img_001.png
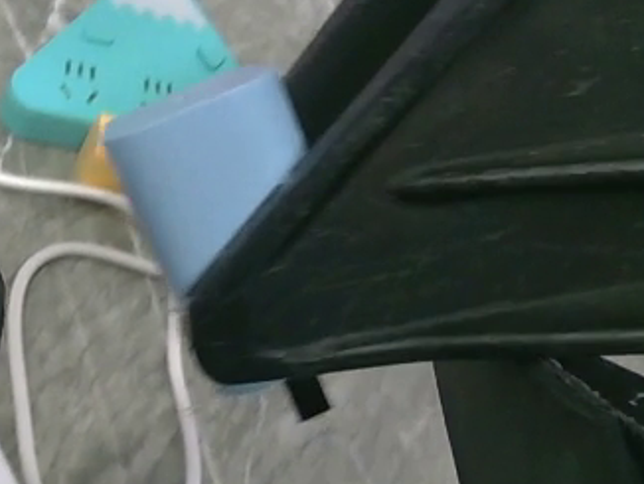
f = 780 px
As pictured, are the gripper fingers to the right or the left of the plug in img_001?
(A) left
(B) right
(B)
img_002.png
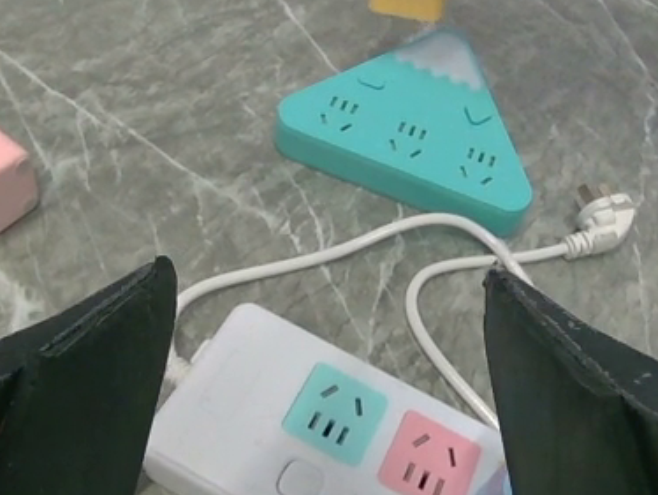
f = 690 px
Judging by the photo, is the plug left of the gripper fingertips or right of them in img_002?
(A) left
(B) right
(B)
